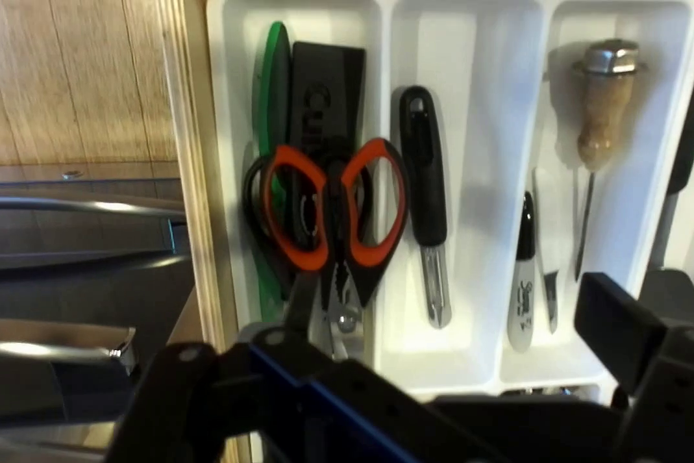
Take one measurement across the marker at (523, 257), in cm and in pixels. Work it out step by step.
Physical size ≈ 12.8 cm
Endpoints: (518, 351), (527, 191)
Apparent size = √((527 - 518)² + (351 - 191)²) = 160 px
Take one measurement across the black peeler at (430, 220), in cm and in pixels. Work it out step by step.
Physical size ≈ 18.2 cm
Endpoints: (412, 86), (445, 326)
Apparent size = √((445 - 412)² + (326 - 86)²) = 242 px
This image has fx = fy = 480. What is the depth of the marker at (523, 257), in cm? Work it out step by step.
Depth = focal length × physical size / apparent size = 480 × 12.8 / 160 = 38.4 cm
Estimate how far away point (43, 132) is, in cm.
100.9
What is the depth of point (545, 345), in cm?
38.4
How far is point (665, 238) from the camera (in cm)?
37.4
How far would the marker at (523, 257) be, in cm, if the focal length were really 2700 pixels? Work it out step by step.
Depth = focal length × physical size / apparent size = 2700 × 12.8 / 160 = 216.0 cm
